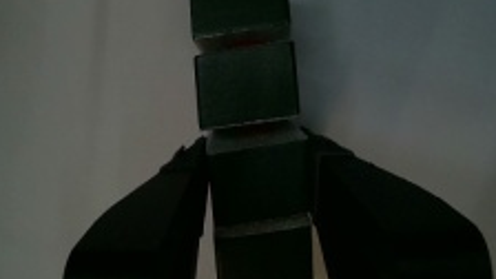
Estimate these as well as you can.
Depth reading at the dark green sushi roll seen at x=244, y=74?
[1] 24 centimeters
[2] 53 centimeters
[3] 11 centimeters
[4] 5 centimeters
3
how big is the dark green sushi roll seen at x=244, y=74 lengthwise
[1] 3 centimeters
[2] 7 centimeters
1
